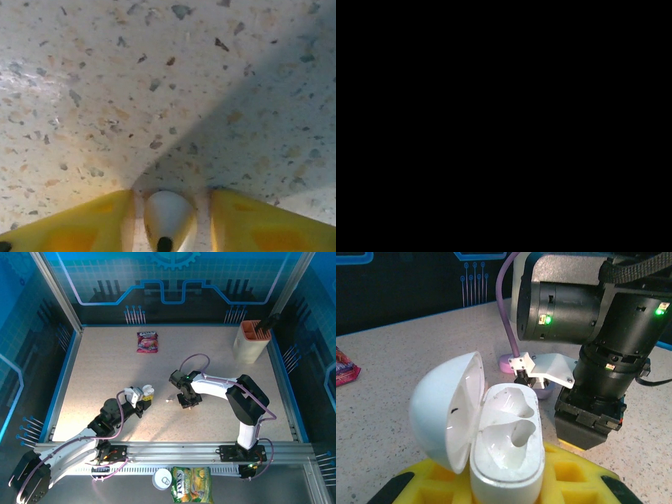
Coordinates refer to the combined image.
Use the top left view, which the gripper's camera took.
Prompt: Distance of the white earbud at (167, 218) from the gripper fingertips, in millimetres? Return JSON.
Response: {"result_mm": 9}

